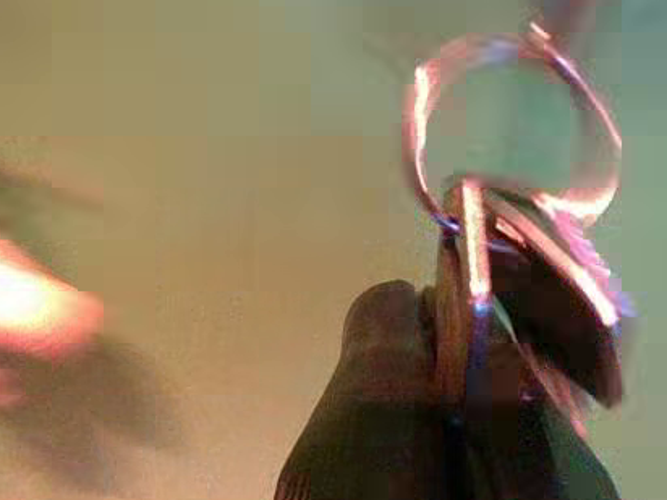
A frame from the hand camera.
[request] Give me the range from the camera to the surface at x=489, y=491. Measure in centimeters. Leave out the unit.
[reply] 6.0
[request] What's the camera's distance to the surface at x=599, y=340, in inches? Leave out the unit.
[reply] 3.1
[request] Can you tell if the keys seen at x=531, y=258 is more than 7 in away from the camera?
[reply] No.
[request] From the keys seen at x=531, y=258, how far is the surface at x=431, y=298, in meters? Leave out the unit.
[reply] 0.014
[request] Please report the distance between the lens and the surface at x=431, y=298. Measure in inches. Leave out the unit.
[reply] 3.4
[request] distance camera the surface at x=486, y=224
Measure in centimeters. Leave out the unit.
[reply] 7.9
